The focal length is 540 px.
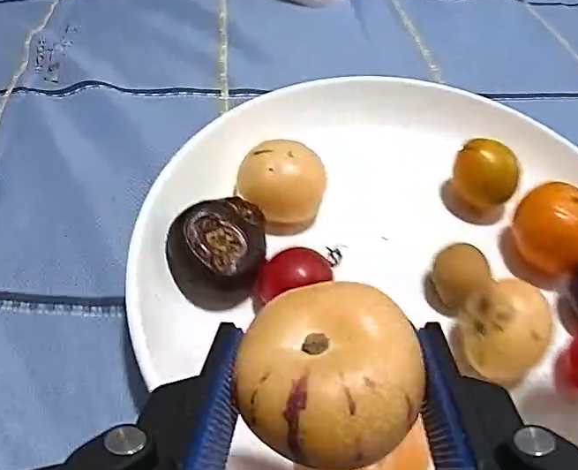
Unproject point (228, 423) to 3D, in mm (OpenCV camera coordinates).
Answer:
(-12, 37, 103)

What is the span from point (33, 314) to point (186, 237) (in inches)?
3.37

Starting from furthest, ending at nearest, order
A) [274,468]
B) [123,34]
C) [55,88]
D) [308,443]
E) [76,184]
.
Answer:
[123,34]
[55,88]
[76,184]
[274,468]
[308,443]

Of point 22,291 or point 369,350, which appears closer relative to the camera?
point 369,350

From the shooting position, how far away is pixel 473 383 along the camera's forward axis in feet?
0.31

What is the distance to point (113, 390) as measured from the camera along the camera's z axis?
213mm

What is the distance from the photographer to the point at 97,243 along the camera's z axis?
0.849ft

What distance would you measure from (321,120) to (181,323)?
140mm

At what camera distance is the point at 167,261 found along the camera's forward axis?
0.734 ft

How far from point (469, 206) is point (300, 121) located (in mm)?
102

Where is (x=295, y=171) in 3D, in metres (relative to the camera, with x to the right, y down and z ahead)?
(0.003, -0.029, 0.245)

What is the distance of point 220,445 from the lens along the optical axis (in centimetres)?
9.5

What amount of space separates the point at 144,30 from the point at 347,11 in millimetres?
173

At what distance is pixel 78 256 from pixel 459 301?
0.593 feet

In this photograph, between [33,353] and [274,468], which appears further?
[33,353]

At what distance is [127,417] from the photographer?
0.20 meters

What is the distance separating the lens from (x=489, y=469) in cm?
7.4

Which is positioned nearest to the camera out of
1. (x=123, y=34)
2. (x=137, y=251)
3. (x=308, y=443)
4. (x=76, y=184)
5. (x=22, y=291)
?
(x=308, y=443)

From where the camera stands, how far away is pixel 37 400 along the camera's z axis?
0.669 feet

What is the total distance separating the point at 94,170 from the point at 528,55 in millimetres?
355

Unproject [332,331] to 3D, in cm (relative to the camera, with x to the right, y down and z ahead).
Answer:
(0.8, 1.9, 10.4)

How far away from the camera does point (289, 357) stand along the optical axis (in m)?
0.10

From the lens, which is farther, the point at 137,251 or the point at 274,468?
the point at 137,251
